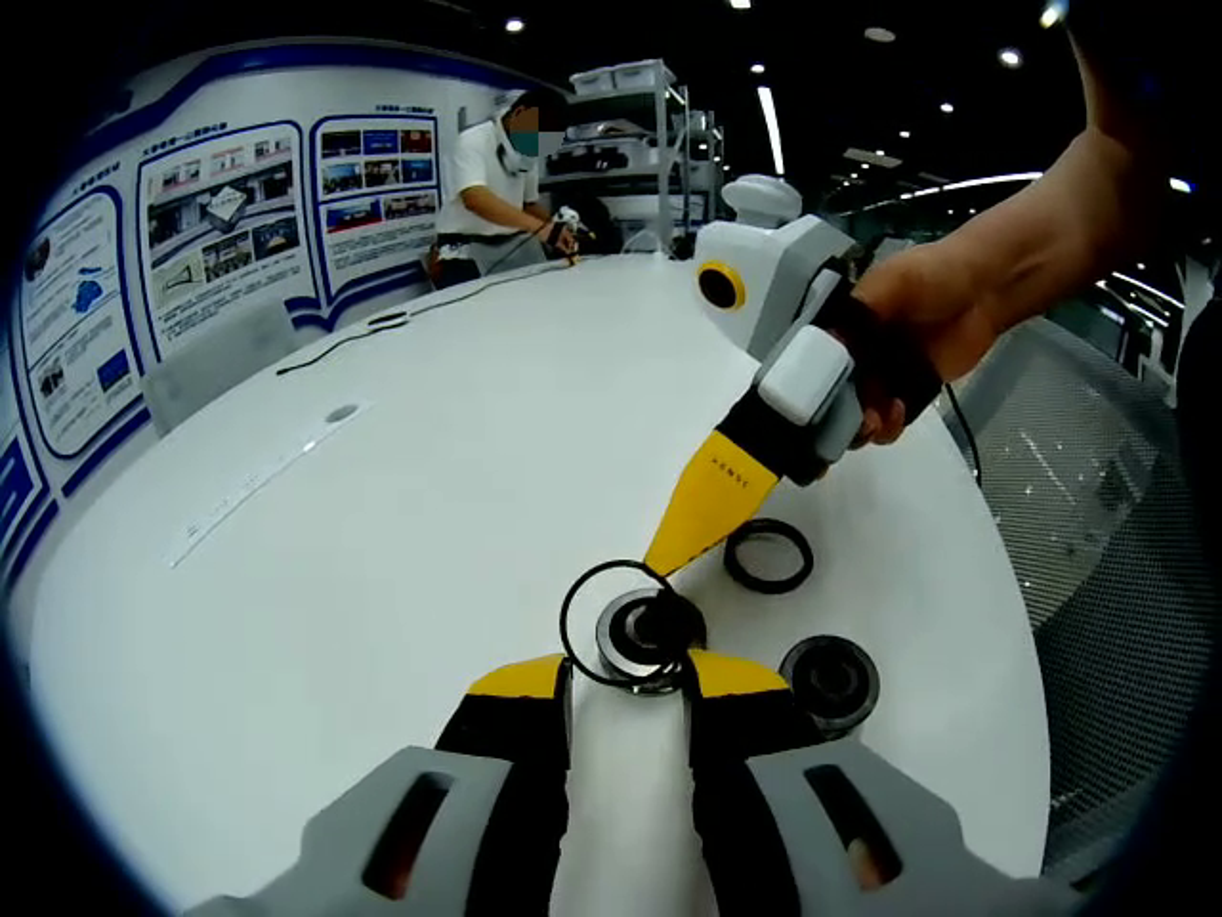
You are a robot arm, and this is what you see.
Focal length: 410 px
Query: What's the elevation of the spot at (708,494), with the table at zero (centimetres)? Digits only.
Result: 7.1
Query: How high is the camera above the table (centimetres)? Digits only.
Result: 15.0
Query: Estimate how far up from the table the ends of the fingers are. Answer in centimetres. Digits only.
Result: 3.5
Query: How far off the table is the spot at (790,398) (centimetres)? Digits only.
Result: 9.8
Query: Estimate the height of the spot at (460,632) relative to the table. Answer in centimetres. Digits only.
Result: 0.0
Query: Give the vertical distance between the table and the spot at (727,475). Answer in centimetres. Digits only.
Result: 7.6
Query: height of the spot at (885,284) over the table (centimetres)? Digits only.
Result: 13.4
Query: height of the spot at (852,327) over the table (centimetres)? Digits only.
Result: 11.6
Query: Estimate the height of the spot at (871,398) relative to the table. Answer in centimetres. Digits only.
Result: 8.1
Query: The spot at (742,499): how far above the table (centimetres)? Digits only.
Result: 7.1
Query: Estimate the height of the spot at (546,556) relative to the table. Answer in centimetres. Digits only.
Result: 0.0
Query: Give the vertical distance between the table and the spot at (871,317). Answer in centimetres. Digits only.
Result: 12.0
